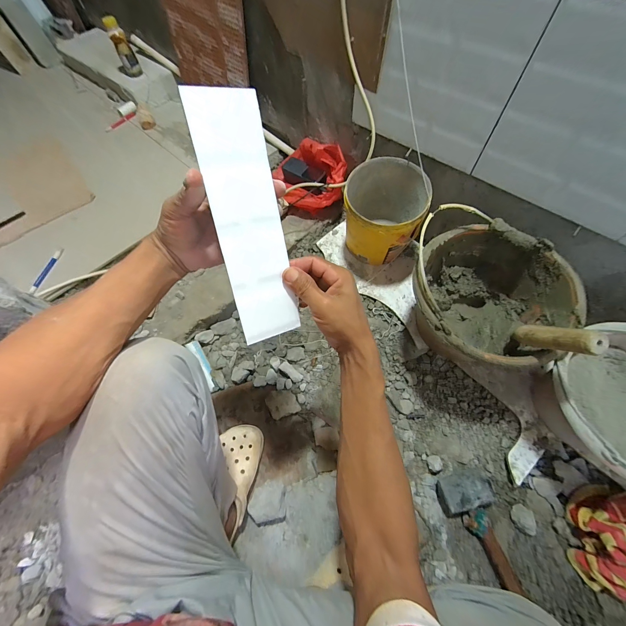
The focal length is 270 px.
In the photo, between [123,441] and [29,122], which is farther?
[29,122]

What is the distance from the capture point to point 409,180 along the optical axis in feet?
2.218

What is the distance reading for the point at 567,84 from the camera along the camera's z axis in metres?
0.382

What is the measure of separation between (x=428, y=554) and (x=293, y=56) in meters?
1.118

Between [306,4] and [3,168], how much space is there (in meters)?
1.176

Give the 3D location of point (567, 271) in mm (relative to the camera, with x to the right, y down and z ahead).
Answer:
(452, -74, 483)

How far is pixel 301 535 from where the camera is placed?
0.556 meters

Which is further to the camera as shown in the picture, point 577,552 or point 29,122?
point 29,122

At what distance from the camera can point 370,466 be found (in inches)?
11.80

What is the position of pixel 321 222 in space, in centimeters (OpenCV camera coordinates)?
(2.6, -27.0, 81.4)

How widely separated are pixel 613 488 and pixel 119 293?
893 millimetres

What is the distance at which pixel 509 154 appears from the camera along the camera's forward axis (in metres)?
0.481

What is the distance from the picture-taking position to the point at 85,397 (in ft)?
0.847

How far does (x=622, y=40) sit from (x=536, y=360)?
0.417 m

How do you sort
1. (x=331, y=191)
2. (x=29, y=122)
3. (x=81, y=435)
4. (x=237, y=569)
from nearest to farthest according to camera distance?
(x=81, y=435)
(x=237, y=569)
(x=331, y=191)
(x=29, y=122)

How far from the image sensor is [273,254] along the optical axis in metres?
0.306

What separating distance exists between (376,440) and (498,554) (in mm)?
453

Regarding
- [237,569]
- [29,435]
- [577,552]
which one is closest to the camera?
[29,435]

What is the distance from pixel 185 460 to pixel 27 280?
82.1cm

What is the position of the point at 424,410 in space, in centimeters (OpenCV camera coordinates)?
(26.3, 23.0, 63.9)

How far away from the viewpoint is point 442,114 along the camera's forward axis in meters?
0.513

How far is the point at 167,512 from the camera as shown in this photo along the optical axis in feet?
0.995

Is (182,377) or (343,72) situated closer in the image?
(182,377)
